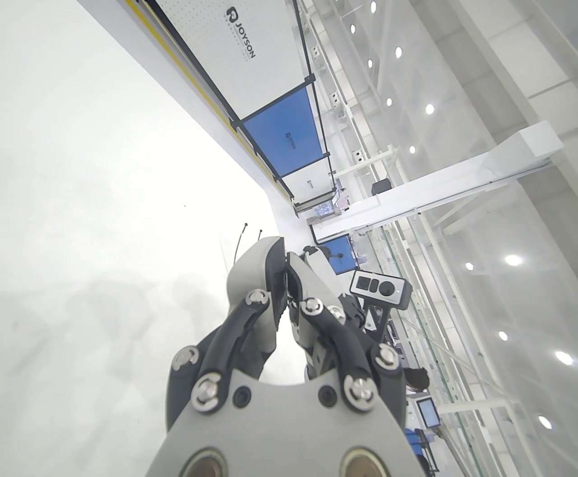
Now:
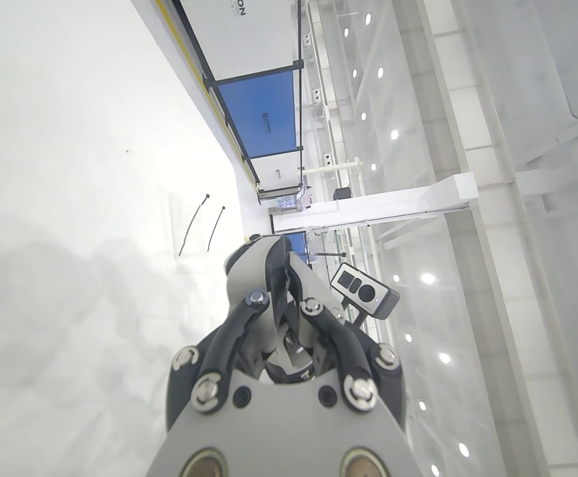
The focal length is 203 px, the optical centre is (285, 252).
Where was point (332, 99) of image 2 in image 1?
[351, 97]
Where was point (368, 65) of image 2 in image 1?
[383, 50]
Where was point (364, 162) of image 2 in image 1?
[400, 148]
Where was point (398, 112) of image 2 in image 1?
[427, 86]
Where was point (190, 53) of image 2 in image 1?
[216, 104]
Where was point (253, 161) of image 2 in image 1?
[284, 179]
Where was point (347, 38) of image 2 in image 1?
[354, 33]
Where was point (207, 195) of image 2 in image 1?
[246, 223]
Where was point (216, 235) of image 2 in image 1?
hidden
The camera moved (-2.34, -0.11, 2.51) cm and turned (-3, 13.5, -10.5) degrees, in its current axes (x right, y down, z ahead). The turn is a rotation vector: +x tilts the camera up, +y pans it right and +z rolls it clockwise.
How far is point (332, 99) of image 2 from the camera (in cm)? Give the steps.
Same point in image 1: (351, 97)
Lens distortion: small
Corrected for the turn = (351, 97) rotated by (3, -13.5, 10.5) degrees = (330, 100)
Shift in x = 330 - 332 = -2 px, too small to triangulate
Depth ≈ 477.4 cm
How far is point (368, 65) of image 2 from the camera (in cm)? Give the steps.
Same point in image 1: (383, 50)
Lens distortion: small
Corrected for the turn = (383, 50) rotated by (3, -13.5, 10.5) degrees = (366, 66)
Shift in x = 366 - 368 = -2 px, too small to triangulate
Depth ≈ 393.8 cm
